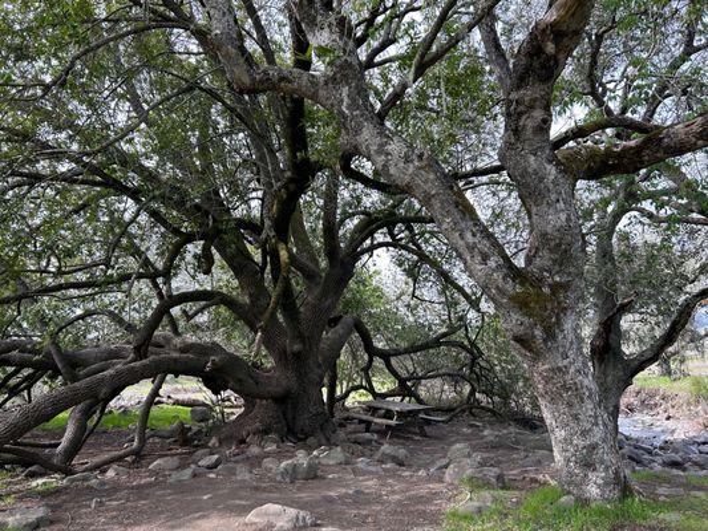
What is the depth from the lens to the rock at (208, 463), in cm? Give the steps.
Opposite edges: (196, 464), (222, 460)
Real span across the view ≈ 35.6 cm
Span in the image = sqrt((222 - 196)^2 + (464 - 460)^2) = 26 px
Focal length ≈ 590 px
Depth = focal length * real span / span in the image = 590 * 35.6 / 26 = 807.8 cm
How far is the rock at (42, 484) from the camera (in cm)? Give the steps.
Opposite edges: (30, 487), (57, 482)
Real span across the view ≈ 35.2 cm
Span in the image = sqrt((57 - 30)^2 + (487 - 482)^2) = 27 px
Depth = focal length * real span / span in the image = 590 * 35.2 / 27 = 769.2 cm
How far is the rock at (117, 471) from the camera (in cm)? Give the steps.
Opposite edges: (104, 473), (129, 472)
Real span across the view ≈ 34.8 cm
Span in the image = sqrt((129 - 104)^2 + (473 - 472)^2) = 25 px
Depth = focal length * real span / span in the image = 590 * 34.8 / 25 = 821.3 cm
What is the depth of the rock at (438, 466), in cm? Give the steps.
Opposite edges: (428, 468), (450, 461)
Real span across the view ≈ 31.4 cm
Span in the image = sqrt((450 - 428)^2 + (468 - 461)^2) = 23 px
Depth = focal length * real span / span in the image = 590 * 31.4 / 23 = 805.5 cm
